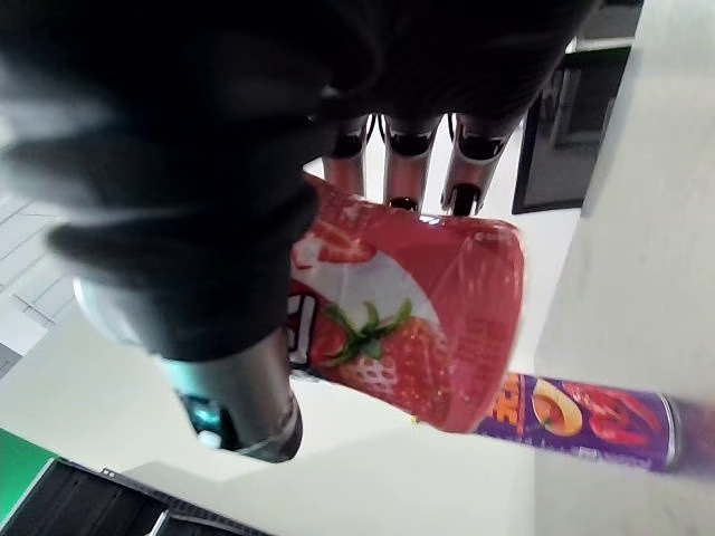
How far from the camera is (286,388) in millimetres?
81

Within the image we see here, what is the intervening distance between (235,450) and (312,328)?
0.03 meters

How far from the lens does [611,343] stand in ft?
1.30

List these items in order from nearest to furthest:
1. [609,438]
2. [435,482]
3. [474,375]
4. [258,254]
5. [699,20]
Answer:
1. [258,254]
2. [474,375]
3. [609,438]
4. [699,20]
5. [435,482]

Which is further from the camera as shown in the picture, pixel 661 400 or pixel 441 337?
pixel 661 400

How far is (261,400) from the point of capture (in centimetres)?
7.6

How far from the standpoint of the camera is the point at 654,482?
0.815 ft

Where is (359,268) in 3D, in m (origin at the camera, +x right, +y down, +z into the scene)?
(0.003, -0.003, 0.091)

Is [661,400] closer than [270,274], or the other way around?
[270,274]

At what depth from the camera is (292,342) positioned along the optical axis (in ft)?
0.31

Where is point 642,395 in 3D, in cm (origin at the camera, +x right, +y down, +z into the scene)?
(20.3, 7.9, 23.2)

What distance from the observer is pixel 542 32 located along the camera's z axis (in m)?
0.06

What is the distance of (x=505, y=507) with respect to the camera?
699mm

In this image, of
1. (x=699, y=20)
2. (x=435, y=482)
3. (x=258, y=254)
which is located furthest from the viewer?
(x=435, y=482)

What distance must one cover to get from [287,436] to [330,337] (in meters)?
0.03

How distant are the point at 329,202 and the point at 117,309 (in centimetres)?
6.1

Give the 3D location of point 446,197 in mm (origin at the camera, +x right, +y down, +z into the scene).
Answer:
(43, -37, 150)

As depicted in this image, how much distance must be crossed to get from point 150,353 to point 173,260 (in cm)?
2.4

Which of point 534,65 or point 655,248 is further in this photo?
point 655,248

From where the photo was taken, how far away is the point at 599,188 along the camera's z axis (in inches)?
23.50

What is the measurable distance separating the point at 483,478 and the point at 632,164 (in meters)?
0.66

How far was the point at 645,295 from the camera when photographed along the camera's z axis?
33.3 centimetres

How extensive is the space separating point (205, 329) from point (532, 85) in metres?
0.09
